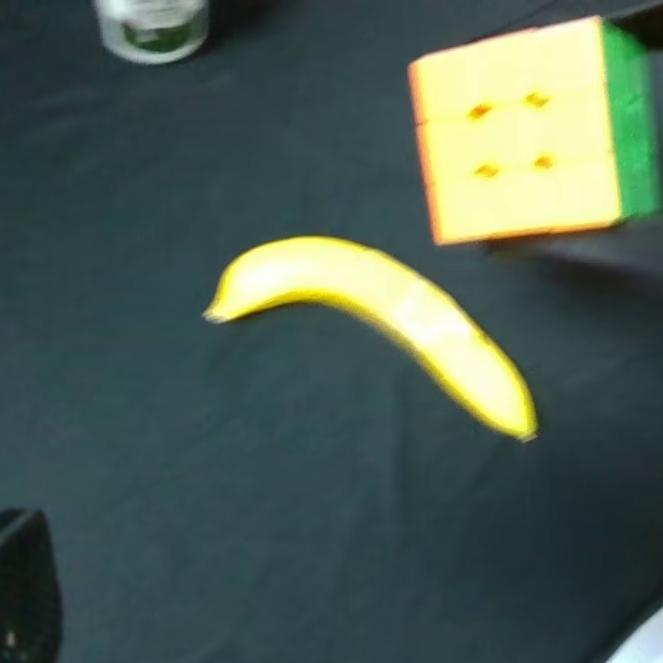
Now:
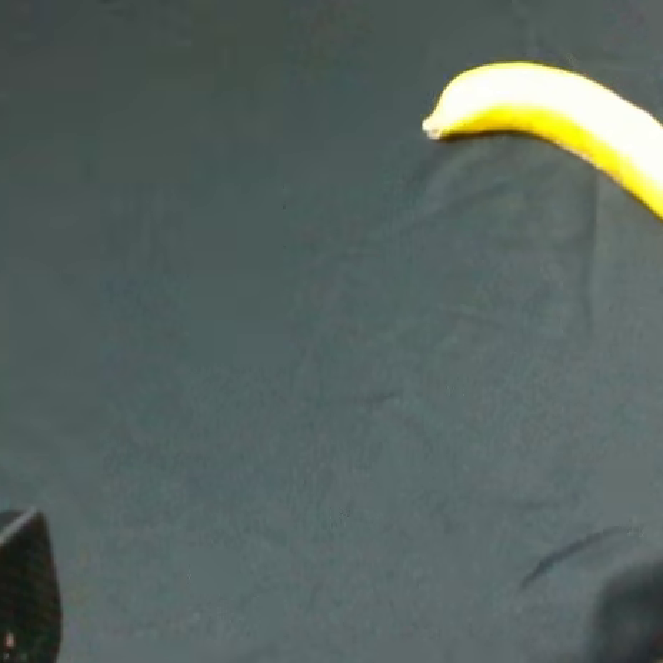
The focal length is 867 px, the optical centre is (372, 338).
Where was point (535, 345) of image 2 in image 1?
[337, 570]
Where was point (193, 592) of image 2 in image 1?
out of view
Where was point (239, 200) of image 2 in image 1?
[6, 440]
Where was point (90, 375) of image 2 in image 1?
out of view
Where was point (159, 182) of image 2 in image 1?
out of view
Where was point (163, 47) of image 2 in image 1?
out of view
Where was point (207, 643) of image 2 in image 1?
out of view
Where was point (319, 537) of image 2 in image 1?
out of view
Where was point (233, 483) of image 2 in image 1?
out of view
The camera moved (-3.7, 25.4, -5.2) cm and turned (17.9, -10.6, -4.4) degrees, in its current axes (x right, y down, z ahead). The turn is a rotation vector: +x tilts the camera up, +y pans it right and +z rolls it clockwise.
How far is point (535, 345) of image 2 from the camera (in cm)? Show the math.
Match in image 1: (337, 570)
Lens distortion: small
Without the rotation = (337, 570) rotated by (-17.9, 10.6, 4.4) degrees = (474, 905)
Disparity in y = 905 - 345 = 560 px
Pixels from centre = 905 - 338 = 567 px
Depth = (focal length × move down - pixels from centre × move ahead) / disparity = (867 × 25.4 - 567 × (-5.2)) / 560 = (22021.8 - (-2948.4)) / 560 = 24970.2 / 560 = 44.6 cm
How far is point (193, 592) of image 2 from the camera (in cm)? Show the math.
Match in image 1: out of view, so can't triangulate
Estimated depth ≈ 36.9 cm
